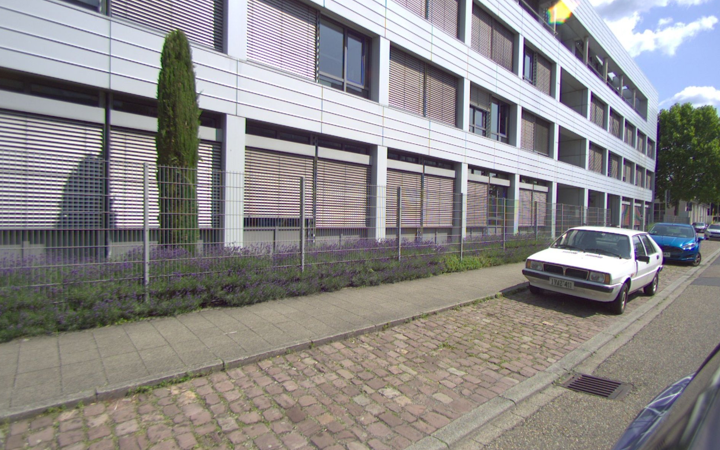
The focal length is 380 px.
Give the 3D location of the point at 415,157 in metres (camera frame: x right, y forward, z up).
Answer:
(1.99, 13.53, 2.32)

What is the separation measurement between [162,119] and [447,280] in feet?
20.1

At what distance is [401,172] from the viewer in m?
12.7

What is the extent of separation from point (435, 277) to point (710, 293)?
236 inches

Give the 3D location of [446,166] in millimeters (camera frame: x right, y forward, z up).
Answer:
(3512, 15311, 2293)

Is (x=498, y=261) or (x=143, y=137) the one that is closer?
(x=143, y=137)

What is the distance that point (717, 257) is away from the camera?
1703 centimetres

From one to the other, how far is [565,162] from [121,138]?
22.8 m

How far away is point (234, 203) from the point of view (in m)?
8.36

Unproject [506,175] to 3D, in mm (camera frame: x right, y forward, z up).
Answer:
(7138, 18494, 2331)

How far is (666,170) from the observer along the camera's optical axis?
43.9 meters

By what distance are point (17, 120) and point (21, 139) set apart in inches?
11.4

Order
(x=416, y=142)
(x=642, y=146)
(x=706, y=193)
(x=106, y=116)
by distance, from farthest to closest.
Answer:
(x=706, y=193)
(x=642, y=146)
(x=416, y=142)
(x=106, y=116)

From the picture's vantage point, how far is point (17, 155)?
6.05 m

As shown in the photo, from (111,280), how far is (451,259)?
279 inches

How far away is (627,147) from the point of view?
32.2 m

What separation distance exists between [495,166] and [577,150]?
42.8 feet

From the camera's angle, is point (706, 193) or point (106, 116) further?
point (706, 193)

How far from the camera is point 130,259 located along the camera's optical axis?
501 centimetres

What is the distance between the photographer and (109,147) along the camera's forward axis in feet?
22.8

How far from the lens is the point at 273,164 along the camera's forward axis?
930 cm

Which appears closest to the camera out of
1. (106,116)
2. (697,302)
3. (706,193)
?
(106,116)

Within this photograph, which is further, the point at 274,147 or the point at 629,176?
the point at 629,176
